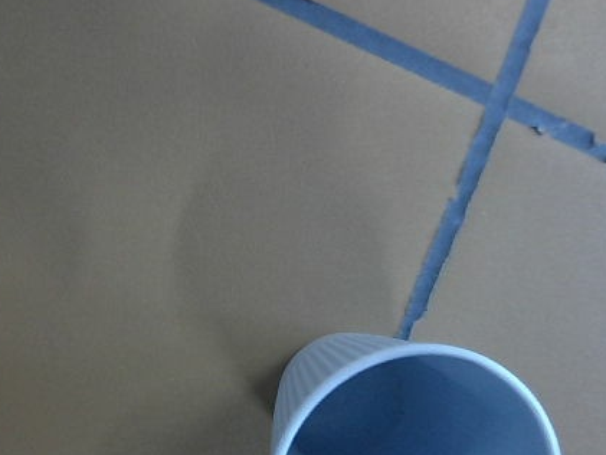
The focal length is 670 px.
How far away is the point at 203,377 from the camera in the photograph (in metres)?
0.27

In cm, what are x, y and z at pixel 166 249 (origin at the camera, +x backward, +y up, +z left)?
(-26.9, -0.9, 5.4)

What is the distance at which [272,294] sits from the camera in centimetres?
27.5

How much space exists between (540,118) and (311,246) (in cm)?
11.5

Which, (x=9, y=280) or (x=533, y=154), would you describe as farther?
(x=533, y=154)

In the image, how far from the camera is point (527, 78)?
0.29m

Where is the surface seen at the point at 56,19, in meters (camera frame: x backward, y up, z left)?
(-0.262, 0.079, 0.094)

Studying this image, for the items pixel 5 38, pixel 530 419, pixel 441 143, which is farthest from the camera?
pixel 441 143

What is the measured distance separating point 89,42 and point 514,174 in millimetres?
182

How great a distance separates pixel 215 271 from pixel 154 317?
3.0 centimetres

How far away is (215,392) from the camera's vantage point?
272mm

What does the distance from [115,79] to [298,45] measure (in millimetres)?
74

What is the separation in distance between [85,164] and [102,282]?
1.83 inches

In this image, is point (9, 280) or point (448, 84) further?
point (448, 84)

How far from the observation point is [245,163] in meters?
0.27

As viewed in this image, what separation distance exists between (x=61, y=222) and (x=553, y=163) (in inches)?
8.17

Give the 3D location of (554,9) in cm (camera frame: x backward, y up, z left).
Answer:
(-29.2, 9.5, -10.9)

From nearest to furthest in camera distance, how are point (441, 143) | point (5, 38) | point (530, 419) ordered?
point (530, 419)
point (5, 38)
point (441, 143)

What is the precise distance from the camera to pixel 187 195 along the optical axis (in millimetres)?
270

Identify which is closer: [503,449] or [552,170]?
[503,449]

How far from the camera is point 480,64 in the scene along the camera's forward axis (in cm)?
28.7

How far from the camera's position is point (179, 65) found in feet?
0.88

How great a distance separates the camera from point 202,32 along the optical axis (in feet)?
0.89
